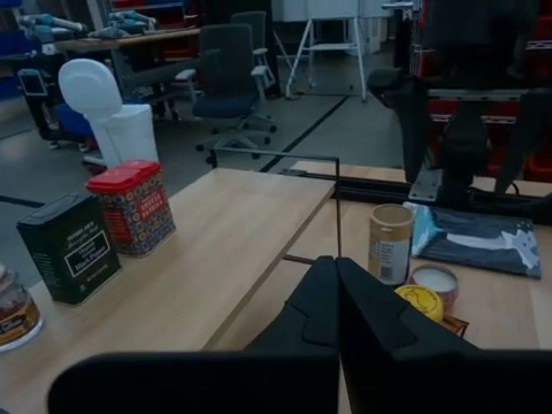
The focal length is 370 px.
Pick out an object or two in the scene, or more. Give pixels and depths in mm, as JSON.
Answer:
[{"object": "tan jar", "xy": [390, 243], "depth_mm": 466}, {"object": "red tin", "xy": [136, 206], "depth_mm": 371}, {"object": "dark tin", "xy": [70, 246], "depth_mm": 315}]

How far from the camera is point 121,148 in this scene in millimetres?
2555

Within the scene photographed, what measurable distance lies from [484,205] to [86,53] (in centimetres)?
348.9

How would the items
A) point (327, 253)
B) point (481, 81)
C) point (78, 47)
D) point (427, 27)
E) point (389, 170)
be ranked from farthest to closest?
point (78, 47) → point (389, 170) → point (327, 253) → point (481, 81) → point (427, 27)

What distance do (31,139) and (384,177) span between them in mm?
4461

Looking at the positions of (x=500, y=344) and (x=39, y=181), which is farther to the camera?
(x=39, y=181)

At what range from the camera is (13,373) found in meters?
0.27

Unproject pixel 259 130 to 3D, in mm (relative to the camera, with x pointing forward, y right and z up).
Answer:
(3613, -154, 734)

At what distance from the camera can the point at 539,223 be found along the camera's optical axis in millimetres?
612

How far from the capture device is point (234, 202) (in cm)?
47.5

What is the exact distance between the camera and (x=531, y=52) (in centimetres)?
167.2

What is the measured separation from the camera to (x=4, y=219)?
8.463 ft

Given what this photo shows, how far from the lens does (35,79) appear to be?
3322mm

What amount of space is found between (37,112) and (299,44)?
333.8cm

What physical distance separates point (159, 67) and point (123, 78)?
0.41 metres

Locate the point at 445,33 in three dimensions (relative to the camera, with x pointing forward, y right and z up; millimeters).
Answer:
(246, 116, 118)

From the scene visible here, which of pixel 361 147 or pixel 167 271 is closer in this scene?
pixel 167 271

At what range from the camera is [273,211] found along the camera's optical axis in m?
0.45
